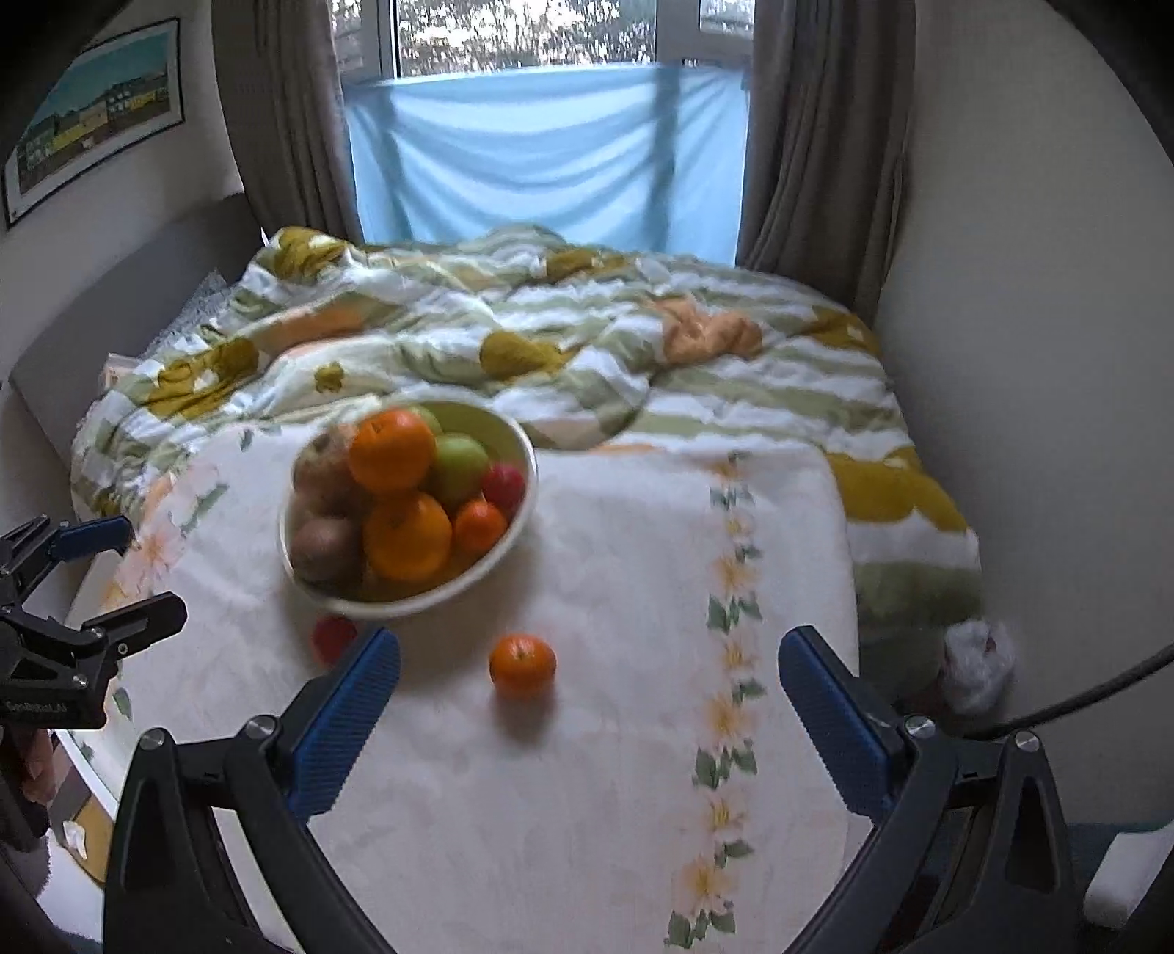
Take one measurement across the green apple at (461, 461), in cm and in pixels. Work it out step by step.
True size ≈ 5.1 cm
Opposite edges: (453, 508), (466, 435)
Apparent size = √((466 − 453)² + (508 − 435)²) = 74 px
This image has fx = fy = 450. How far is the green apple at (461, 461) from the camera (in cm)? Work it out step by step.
Distance from the camera = focal length × true size / apparent size = 450 × 5.1 / 74 = 31.0 cm
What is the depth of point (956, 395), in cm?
66.5
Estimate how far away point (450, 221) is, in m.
1.299
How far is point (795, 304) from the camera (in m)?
0.913
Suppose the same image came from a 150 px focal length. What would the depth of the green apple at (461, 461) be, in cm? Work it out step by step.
Distance from the camera = focal length × true size / apparent size = 150 × 5.1 / 74 = 10.3 cm
